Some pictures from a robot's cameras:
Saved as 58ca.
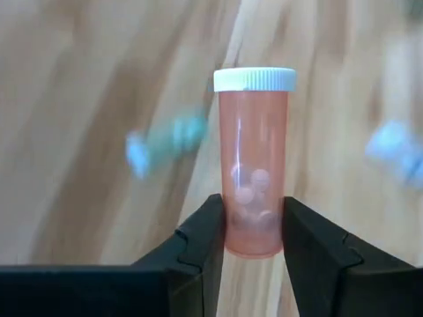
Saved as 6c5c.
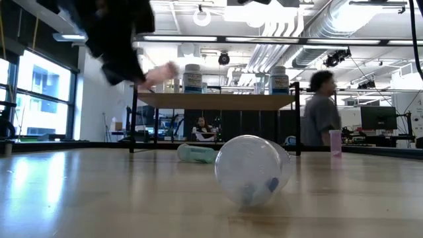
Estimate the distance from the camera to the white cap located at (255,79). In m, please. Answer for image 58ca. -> 0.085 m
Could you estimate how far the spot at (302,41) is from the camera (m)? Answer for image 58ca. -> 0.307 m
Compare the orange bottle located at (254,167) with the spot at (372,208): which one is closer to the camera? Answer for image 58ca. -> the orange bottle located at (254,167)
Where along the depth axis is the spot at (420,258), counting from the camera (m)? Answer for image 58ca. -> 0.241 m
